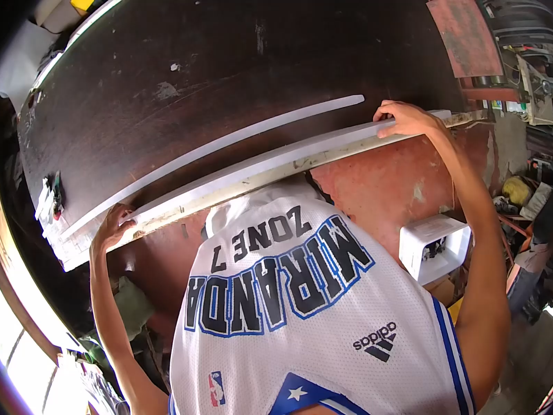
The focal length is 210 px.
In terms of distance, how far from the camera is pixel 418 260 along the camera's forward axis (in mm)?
1254

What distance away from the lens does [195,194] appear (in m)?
0.438

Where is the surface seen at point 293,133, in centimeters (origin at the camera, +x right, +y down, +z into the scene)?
(3.7, -16.7, 46.1)

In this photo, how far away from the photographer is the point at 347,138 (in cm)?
43.4

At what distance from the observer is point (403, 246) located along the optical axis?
58.49 inches

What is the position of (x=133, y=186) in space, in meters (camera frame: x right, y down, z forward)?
(-0.369, -0.052, 0.453)

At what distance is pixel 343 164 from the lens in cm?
128.0

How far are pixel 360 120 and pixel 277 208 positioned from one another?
0.307m

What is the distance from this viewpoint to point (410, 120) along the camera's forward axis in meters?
0.342

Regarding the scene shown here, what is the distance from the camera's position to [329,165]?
4.335 feet

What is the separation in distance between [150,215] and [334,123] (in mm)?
512

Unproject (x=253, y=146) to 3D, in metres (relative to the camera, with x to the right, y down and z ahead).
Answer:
(-0.051, -0.136, 0.463)

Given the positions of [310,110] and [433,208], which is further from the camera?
[433,208]

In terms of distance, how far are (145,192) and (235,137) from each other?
0.269m

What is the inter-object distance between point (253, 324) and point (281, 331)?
0.038m

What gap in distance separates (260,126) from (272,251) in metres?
0.280

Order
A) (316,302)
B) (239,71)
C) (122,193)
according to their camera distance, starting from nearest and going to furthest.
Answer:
1. (316,302)
2. (239,71)
3. (122,193)

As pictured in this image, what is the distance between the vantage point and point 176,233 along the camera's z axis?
4.435 feet

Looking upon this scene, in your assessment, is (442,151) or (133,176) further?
(133,176)

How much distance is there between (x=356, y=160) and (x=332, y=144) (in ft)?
3.069

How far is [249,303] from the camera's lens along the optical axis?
0.249 metres

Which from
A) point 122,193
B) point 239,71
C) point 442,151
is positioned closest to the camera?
point 442,151
